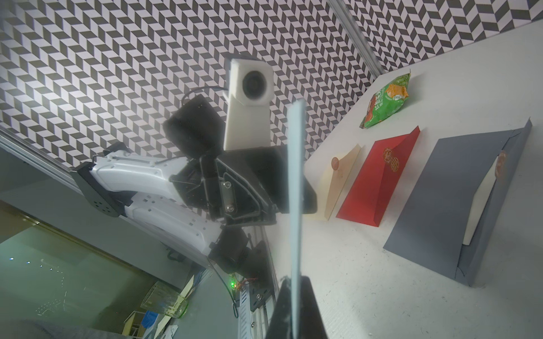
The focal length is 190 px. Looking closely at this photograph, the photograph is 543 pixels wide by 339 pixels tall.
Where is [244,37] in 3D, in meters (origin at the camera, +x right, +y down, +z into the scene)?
(-0.128, -0.417, 0.604)

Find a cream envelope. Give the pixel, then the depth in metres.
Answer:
(341, 178), 0.449 metres

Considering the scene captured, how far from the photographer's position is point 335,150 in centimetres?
60.4

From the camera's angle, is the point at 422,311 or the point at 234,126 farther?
the point at 422,311

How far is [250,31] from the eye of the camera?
1.982ft

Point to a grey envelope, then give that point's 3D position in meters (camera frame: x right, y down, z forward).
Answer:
(455, 199), at (0.229, 0.028, 0.255)

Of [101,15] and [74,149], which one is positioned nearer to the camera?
[101,15]

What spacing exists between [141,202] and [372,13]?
0.817 meters

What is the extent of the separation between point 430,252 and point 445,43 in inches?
21.50

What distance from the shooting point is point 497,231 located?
0.671 feet

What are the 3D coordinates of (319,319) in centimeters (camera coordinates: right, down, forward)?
(1.2, 4.6, 6.5)

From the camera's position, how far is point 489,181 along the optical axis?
238mm

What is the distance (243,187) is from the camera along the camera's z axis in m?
0.137

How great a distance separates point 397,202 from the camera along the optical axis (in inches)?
12.50

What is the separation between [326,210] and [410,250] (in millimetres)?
180

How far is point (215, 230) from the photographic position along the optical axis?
1.410ft

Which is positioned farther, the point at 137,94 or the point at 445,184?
the point at 137,94

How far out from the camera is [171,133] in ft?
0.758

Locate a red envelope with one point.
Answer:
[379,178]

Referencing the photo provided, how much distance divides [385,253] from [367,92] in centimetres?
58.5
